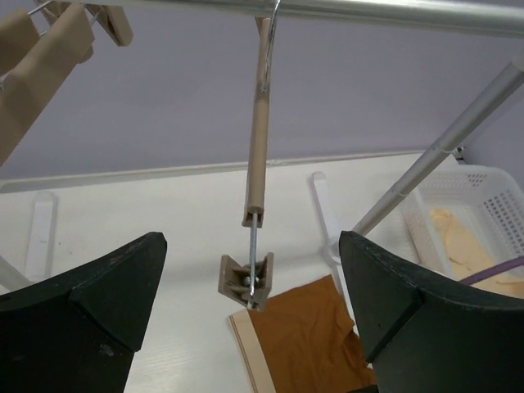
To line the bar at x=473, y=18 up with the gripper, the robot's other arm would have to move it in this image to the left.
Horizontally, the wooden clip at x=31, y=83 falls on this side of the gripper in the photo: left
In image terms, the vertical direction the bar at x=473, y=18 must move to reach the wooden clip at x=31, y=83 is down.
